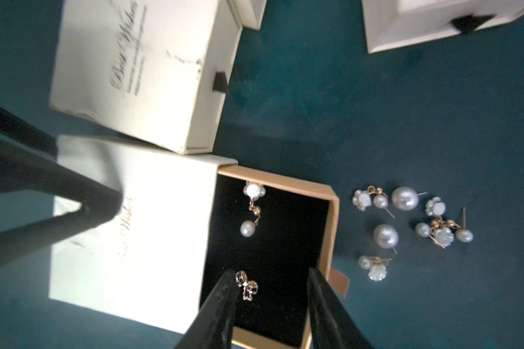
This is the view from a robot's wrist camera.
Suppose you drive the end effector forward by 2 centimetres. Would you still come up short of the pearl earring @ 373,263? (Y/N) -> Y
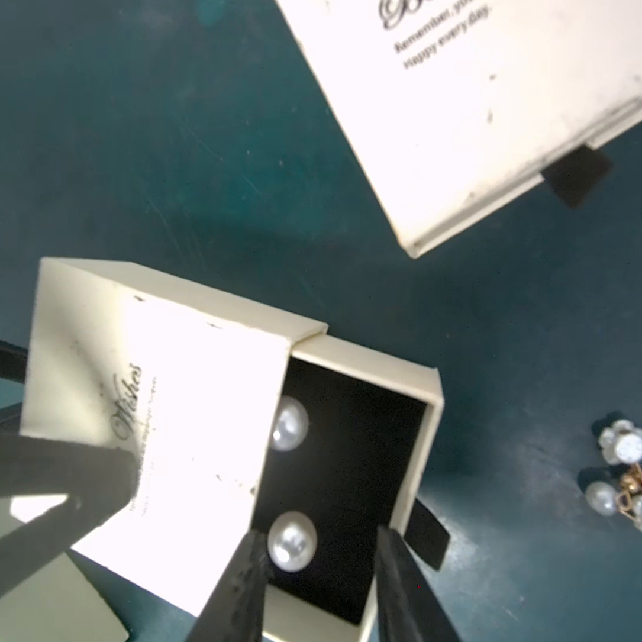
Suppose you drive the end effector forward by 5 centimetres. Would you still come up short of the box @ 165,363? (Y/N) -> N
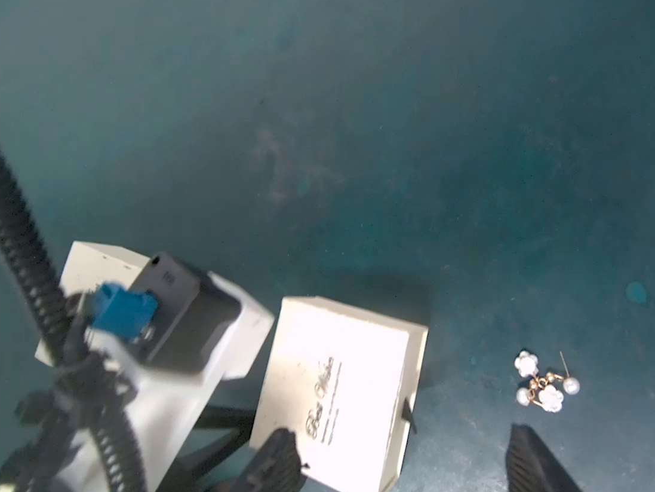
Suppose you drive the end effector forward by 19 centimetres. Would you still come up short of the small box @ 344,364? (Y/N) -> N
